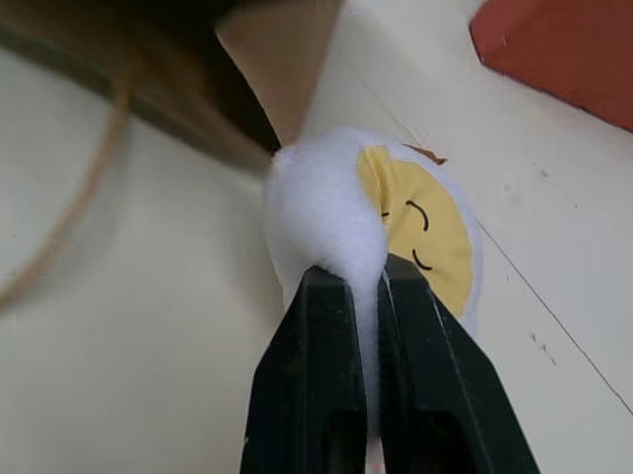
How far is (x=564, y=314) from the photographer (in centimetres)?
24.5

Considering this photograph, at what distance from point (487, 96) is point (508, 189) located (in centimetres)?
8.0

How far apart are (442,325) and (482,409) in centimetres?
1.3

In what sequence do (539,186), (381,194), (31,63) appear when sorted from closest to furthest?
(381,194)
(31,63)
(539,186)

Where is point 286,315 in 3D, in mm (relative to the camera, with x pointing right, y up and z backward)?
(-5, -13, -76)

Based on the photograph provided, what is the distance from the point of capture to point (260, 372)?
67 mm

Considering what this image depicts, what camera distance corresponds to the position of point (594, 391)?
0.227 meters

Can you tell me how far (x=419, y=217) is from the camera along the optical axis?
127 millimetres

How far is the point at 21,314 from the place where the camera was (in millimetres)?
143

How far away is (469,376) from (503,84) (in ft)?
1.067

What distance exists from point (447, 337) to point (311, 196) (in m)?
0.039

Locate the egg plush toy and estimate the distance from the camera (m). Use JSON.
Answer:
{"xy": [410, 214], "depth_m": 0.125}

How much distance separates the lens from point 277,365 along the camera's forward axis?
0.219ft

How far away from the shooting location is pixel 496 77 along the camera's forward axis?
338 millimetres

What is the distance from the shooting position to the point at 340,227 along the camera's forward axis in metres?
0.084

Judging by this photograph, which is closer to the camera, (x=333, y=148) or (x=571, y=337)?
(x=333, y=148)

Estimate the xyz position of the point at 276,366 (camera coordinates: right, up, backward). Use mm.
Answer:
(-6, -18, -67)

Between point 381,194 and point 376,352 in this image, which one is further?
point 381,194
